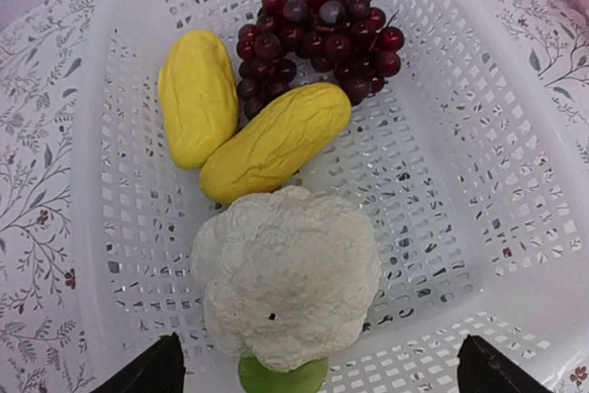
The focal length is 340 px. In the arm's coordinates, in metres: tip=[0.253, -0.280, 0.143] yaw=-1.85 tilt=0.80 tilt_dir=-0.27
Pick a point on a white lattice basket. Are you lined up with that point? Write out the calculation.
White lattice basket: pixel (470, 184)
Spot straight below the gripper: (323, 337)
Offset right in the image ~ 0.106 m
Offset up in the image ~ 0.096 m
Image right, in the arm's axes = (cos(yaw), sin(yaw)) = (cos(-1.85), sin(-1.85)) = (-0.276, -0.961)
Image up, in the arm's axes = (-sin(yaw), cos(yaw)) = (0.961, -0.276)
Move = offset right * image right + offset up * image up = 0.106 * (-0.276, -0.961) + 0.096 * (0.961, -0.276) = (0.063, -0.128) m
Target = tip + move = (0.253, -0.280) + (0.063, -0.128) = (0.316, -0.408) m
Length of the move = sqrt(0.063**2 + (-0.128)**2) = 0.143 m
Lined up (within 0.02 m)? 0.143 >= 0.02, so no
